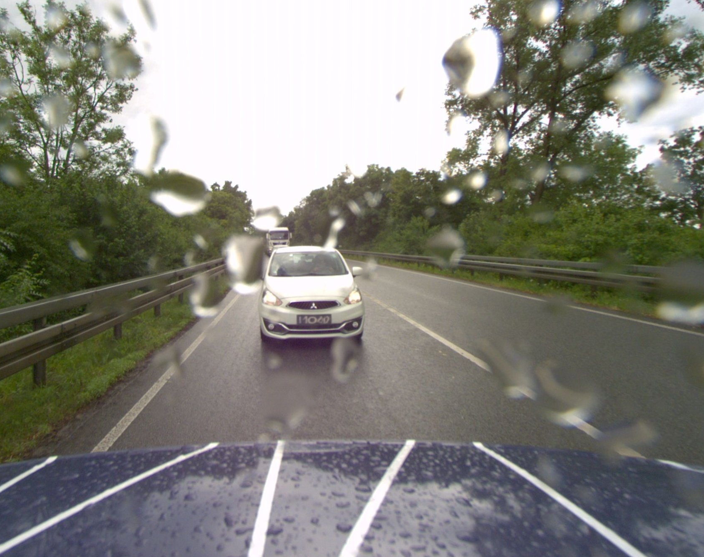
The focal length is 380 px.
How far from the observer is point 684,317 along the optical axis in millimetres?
8550

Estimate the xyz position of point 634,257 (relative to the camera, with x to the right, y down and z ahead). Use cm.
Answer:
(723, -62, 1171)

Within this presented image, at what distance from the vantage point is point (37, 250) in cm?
673

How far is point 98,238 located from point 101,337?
644cm

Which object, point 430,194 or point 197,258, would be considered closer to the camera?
point 197,258

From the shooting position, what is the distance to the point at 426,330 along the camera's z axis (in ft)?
24.7

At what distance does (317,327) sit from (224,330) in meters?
2.59

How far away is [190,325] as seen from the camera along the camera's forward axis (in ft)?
24.0

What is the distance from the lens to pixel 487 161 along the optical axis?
32688 mm

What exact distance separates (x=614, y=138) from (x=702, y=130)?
592 cm

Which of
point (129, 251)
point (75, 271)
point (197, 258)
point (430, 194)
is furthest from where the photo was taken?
point (430, 194)

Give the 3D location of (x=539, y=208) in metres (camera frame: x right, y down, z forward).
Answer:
(15.49, -6.10, 36.15)

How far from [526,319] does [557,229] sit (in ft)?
29.7

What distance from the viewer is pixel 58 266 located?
7.06 meters

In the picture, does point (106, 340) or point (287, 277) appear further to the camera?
point (287, 277)

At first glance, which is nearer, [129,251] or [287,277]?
[287,277]

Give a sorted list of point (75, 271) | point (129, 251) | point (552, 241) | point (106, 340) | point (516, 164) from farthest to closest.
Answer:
1. point (516, 164)
2. point (552, 241)
3. point (129, 251)
4. point (75, 271)
5. point (106, 340)

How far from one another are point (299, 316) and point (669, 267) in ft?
30.1

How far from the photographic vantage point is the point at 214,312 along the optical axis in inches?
364

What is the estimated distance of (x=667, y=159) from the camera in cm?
3324

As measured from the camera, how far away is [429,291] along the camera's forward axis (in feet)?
43.1

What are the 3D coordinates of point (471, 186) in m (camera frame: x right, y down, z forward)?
(9.38, -7.66, 33.50)

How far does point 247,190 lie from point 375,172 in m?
35.1
